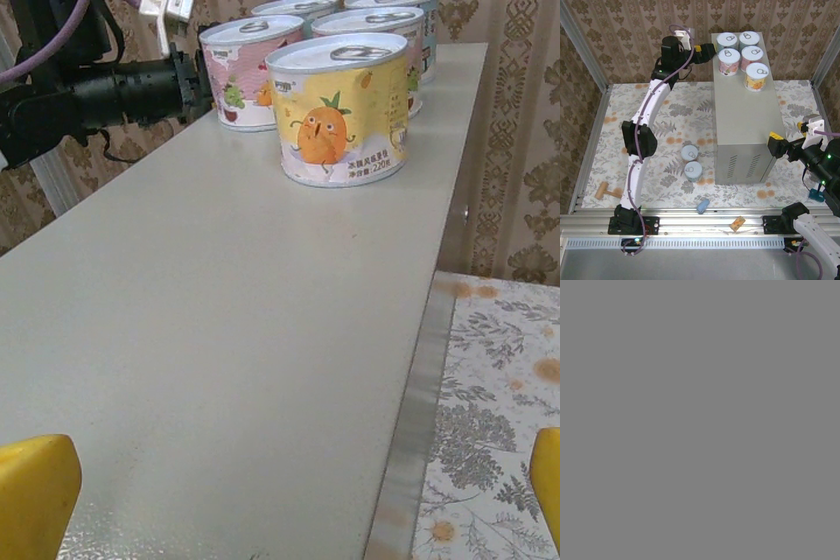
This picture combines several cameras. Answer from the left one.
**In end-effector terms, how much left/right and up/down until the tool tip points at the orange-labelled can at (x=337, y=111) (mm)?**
Right by 19 millimetres, up by 52 millimetres

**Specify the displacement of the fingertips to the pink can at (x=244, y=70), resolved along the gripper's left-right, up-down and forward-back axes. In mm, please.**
Left by 36 millimetres, up by 70 millimetres, forward by 268 millimetres

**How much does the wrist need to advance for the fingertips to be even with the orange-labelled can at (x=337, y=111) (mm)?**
167 millimetres

